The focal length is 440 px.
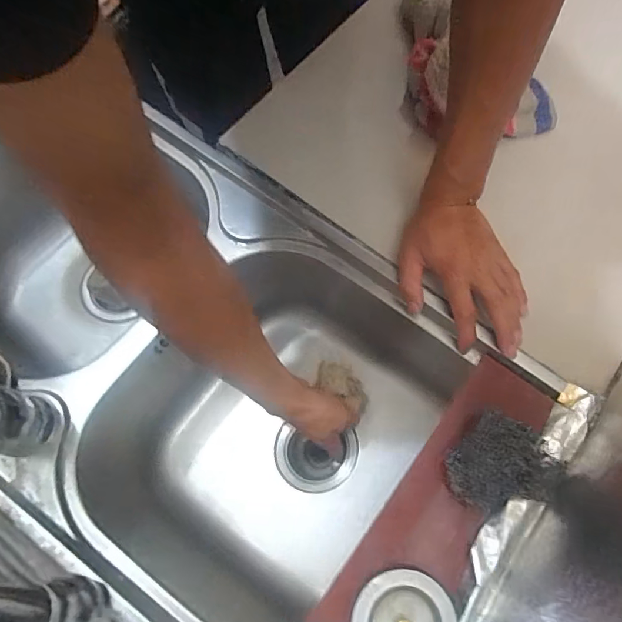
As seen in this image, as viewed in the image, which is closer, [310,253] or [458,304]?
[458,304]

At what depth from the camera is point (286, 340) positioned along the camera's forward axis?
0.635m

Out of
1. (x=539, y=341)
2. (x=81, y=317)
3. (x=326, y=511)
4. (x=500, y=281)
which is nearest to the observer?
(x=500, y=281)

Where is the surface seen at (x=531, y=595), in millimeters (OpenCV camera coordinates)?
(188, 243, 344)

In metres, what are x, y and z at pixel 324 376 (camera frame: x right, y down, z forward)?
(0.019, 0.084, 0.562)

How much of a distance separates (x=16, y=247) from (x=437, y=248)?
0.582m

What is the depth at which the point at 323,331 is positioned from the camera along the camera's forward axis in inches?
23.43

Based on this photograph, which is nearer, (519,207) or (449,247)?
(449,247)

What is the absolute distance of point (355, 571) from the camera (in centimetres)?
37.2

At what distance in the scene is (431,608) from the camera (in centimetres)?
35.2

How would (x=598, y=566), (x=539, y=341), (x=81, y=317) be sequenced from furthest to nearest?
1. (x=81, y=317)
2. (x=539, y=341)
3. (x=598, y=566)

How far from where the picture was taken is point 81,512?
42.4 cm

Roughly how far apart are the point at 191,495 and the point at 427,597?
337 millimetres

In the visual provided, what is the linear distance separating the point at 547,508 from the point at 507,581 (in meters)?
0.073

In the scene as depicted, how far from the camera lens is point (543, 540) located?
35.8 cm

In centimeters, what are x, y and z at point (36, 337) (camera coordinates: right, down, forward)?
(-36.9, 3.8, 65.4)

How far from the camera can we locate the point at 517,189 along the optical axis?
62.0 centimetres

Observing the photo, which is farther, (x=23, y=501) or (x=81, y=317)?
(x=81, y=317)

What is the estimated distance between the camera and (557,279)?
52.7 centimetres

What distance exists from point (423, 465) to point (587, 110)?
561 millimetres

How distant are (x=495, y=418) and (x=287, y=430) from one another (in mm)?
319

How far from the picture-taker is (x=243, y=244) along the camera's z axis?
1.687 feet

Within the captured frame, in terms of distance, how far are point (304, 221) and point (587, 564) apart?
1.393 feet
